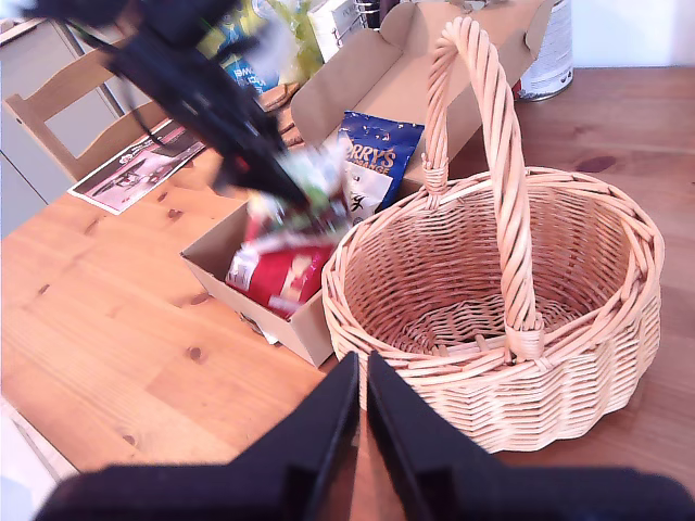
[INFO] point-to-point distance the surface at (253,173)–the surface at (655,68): 54.2 cm
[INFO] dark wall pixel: not found
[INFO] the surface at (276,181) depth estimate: 43.2 cm
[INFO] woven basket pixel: (586,359)
